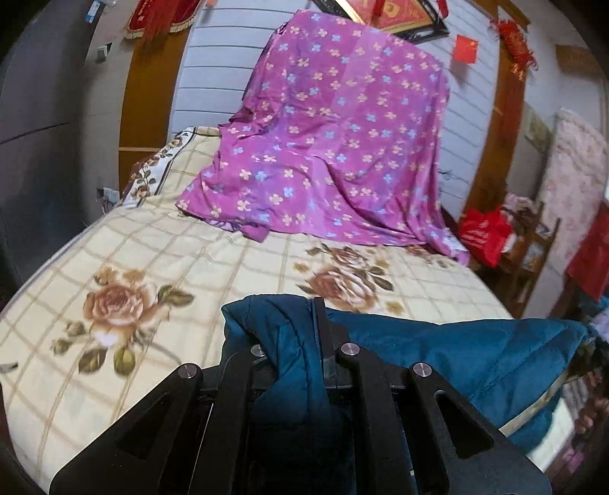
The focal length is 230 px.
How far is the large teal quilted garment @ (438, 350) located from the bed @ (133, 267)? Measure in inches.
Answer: approx. 21.2 inches
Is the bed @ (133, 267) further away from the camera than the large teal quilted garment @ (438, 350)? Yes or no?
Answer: yes
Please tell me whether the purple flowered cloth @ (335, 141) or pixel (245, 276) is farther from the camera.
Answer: the purple flowered cloth @ (335, 141)
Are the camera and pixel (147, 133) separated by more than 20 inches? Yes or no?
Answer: yes
